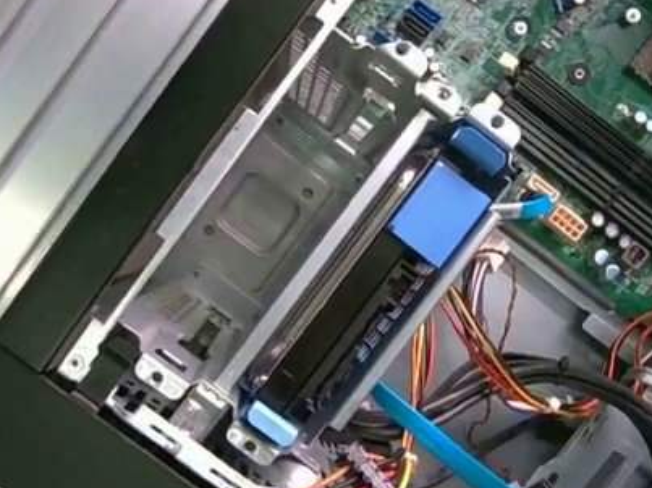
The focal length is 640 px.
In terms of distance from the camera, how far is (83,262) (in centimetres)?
17.6

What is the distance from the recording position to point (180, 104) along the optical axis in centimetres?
17.8

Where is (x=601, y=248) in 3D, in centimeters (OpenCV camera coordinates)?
(14.5, 0.3, 35.1)

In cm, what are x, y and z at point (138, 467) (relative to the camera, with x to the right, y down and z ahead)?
(-5.5, 6.6, 18.0)

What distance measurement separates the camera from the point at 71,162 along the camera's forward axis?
34.4cm

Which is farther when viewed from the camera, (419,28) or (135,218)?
(419,28)

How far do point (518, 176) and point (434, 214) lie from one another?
16.3 centimetres

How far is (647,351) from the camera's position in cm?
35.2

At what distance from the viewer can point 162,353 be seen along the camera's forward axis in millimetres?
212

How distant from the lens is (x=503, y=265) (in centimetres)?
35.8

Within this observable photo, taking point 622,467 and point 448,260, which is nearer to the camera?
point 448,260

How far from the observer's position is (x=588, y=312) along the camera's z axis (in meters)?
0.362

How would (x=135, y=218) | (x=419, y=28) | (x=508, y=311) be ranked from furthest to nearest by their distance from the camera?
(x=508, y=311) → (x=419, y=28) → (x=135, y=218)

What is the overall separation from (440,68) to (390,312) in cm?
18.1

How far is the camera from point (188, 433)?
0.648 ft

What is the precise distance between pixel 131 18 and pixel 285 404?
24.4 cm

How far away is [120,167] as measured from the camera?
176 mm

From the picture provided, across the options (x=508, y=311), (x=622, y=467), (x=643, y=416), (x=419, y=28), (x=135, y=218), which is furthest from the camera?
(x=508, y=311)

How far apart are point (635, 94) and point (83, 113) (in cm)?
29.4

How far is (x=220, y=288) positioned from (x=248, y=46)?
0.191 meters

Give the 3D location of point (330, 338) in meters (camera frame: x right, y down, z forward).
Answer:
(0.001, 0.030, 0.204)

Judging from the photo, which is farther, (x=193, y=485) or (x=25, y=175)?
(x=25, y=175)

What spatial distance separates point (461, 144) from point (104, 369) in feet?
0.412
